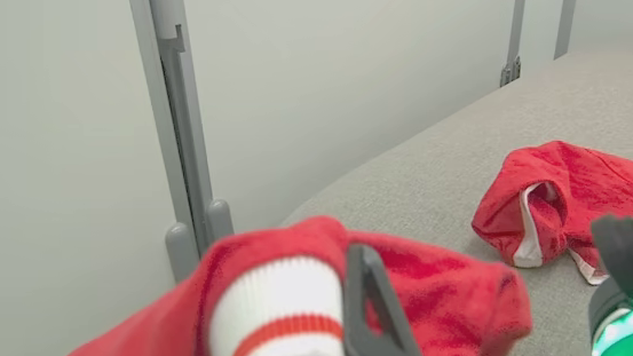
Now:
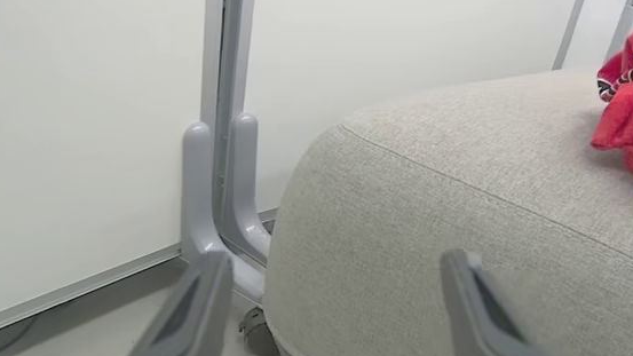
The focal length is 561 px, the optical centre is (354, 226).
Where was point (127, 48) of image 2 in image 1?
[100, 190]
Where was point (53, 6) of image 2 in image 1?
[32, 184]
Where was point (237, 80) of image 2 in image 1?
[201, 178]
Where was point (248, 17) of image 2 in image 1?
[198, 126]
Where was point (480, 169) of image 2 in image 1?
hidden
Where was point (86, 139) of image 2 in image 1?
[84, 270]
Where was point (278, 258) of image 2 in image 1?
hidden
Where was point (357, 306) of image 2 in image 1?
out of view
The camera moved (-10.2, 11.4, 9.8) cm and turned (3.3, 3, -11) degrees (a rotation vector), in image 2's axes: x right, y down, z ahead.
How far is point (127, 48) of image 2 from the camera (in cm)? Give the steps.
In image 1: (100, 190)
Lens distortion: small
Without the rotation = (100, 190) rotated by (-3.3, -3, 11) degrees = (74, 170)
Disparity in y = 170 - 48 = 122 px
Pixels from centre = 170 - 226 = -56 px
Depth = (focal length * move down - pixels from centre * move ahead) / disparity = (561 * 11.4 - (-56) * 9.8) / 122 = (6395.4 - (-548.8)) / 122 = 6944.2 / 122 = 56.9 cm
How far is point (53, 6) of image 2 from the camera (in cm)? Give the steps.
In image 1: (32, 184)
Lens distortion: small
Without the rotation = (32, 184) rotated by (-3.3, -3, 11) degrees = (5, 150)
Disparity in y = 150 - 6 = 144 px
Pixels from centre = 150 - 226 = -76 px
Depth = (focal length * move down - pixels from centre * move ahead) / disparity = (561 * 11.4 - (-76) * 9.8) / 144 = (6395.4 - (-744.8)) / 144 = 7140.2 / 144 = 49.6 cm
